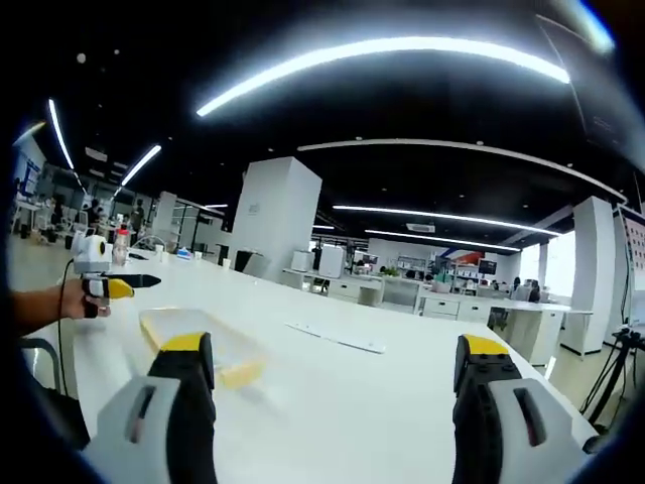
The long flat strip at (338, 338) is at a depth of 1.8 ft.
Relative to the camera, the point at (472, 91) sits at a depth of 4.7 ft.
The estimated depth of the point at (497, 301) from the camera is 7.3 ft.
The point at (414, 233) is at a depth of 16.7 ft.
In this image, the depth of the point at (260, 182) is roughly 11.6 ft.
